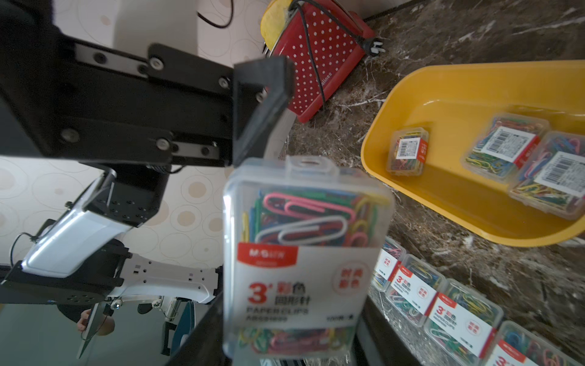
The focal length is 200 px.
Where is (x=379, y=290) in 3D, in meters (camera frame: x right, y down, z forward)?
(0.132, 0.151, 0.306)

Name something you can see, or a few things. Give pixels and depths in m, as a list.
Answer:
- clip box (306,240): 0.062 m

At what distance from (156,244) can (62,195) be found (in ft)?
0.935

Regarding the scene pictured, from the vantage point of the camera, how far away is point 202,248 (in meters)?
0.819

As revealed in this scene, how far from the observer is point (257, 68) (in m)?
0.113

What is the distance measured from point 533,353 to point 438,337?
2.95 inches

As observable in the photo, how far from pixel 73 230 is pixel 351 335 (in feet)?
1.059

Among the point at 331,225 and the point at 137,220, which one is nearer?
the point at 331,225

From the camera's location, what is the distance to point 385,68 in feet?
1.463

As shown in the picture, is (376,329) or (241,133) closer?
(376,329)

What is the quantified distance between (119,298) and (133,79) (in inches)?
16.61

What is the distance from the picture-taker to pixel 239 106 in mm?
139

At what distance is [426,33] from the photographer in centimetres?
38.8

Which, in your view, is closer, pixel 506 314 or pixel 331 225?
pixel 331 225

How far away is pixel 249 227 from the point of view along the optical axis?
0.060 meters

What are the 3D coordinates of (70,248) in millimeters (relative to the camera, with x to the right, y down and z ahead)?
(-282, 79, 259)

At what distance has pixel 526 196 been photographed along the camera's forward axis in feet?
0.693

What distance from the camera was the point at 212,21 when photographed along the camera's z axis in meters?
0.595
